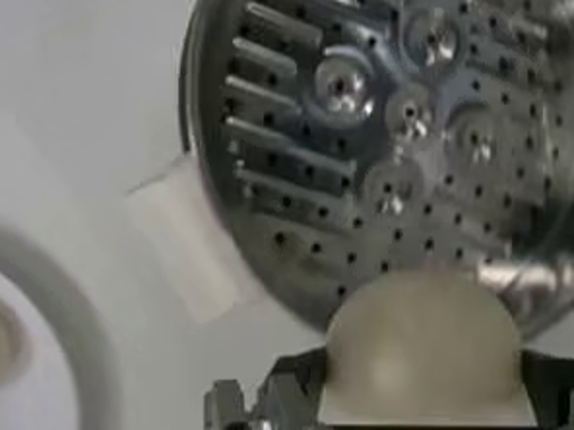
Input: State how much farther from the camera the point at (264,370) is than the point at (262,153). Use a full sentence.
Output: How much farther the point at (264,370) is than the point at (262,153) from the camera: 16.1 centimeters.
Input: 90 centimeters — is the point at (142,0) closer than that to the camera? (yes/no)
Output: Yes
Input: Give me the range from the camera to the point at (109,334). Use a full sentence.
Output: In camera coordinates, the point at (109,334) has a depth of 53.0 centimeters.
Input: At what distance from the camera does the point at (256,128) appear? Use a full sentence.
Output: From the lens, the point at (256,128) is about 39.2 centimeters away.
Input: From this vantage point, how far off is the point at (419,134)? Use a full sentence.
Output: From where the picture was taken, the point at (419,134) is about 40.9 centimeters away.
